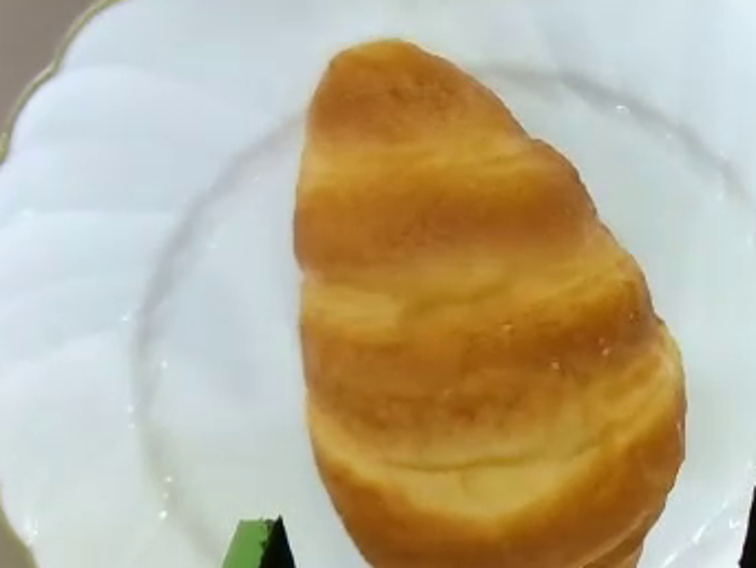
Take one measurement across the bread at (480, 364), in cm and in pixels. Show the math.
True size: about 6.7 cm
Edges: (305, 374), (678, 353)
Size in the image = sqrt((678 - 305)^2 + (374 - 353)^2) = 374 px
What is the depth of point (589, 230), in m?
0.133
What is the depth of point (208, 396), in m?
0.159
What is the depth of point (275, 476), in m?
0.168
